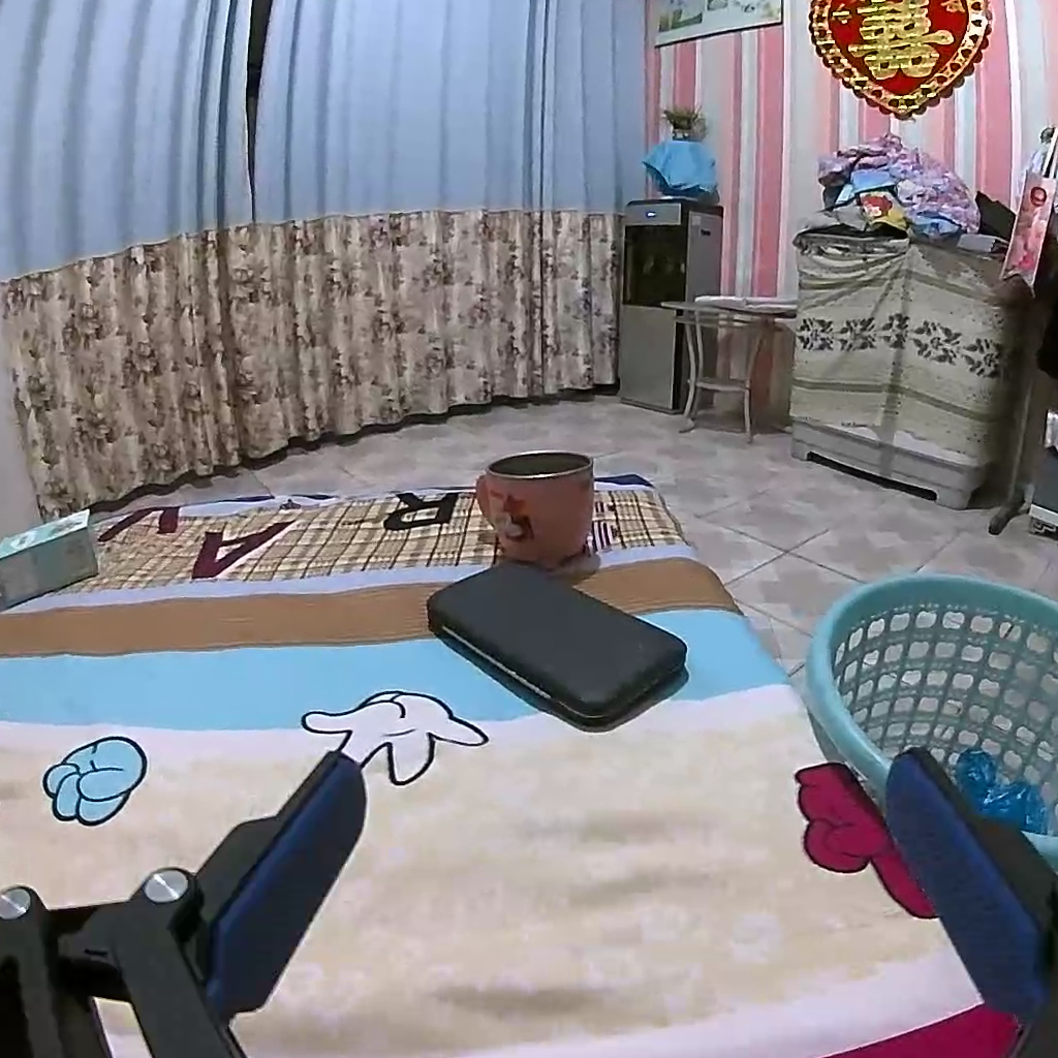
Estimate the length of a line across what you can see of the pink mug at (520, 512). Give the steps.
Real size: about 8.2 cm
Opposite edges: (480, 512), (593, 512)
Size in the image = 593 - 480 = 113 px
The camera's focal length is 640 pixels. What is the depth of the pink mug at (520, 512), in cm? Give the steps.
Depth = focal length * real size / size in the image = 640 * 8.2 / 113 = 46.4 cm
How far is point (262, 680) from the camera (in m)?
0.325
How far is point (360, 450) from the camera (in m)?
2.381
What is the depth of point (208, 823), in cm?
22.4
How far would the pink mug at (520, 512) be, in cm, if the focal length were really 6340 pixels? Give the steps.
Depth = focal length * real size / size in the image = 6340 * 8.2 / 113 = 460.1 cm
